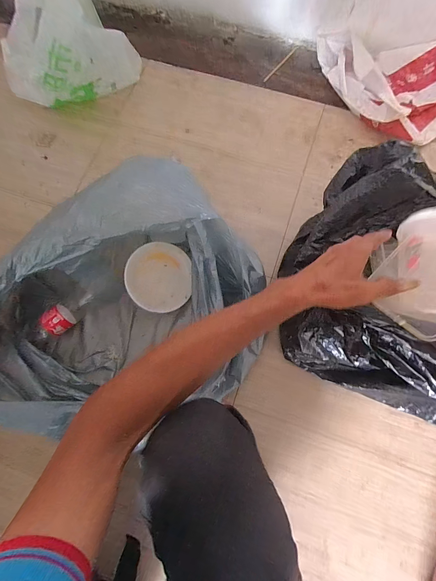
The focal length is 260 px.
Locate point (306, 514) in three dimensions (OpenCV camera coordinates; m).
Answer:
(0.182, 0.460, 0.537)

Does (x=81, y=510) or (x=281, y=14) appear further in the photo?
(x=281, y=14)

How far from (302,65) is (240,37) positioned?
0.222 meters

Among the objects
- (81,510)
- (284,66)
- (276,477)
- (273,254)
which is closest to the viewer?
(81,510)

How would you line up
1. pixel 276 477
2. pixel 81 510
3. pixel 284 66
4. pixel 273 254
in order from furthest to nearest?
pixel 284 66, pixel 273 254, pixel 276 477, pixel 81 510

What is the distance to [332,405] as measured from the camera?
58.2cm

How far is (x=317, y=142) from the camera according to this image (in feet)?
2.503

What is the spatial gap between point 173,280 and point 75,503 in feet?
1.600

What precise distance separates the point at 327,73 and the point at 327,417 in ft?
3.243

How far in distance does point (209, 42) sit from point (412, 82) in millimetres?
646

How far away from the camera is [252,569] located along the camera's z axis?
0.274m

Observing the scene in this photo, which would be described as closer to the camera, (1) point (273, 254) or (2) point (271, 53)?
(1) point (273, 254)

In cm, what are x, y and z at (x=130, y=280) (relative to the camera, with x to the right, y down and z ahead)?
(-19.6, -2.2, 58.5)

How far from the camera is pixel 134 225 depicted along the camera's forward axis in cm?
49.4

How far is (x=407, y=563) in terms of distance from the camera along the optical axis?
51.5 centimetres

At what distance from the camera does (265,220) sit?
70.0 centimetres

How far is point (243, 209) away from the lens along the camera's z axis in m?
0.698

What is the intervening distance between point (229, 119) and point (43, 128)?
58.1 cm

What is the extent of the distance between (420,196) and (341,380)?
37.9 centimetres

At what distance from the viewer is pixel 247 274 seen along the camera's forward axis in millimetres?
573

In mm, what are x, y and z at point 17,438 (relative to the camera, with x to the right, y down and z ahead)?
(-488, 361, 636)

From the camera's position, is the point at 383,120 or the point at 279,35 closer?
the point at 383,120

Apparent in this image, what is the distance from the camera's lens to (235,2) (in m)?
0.881
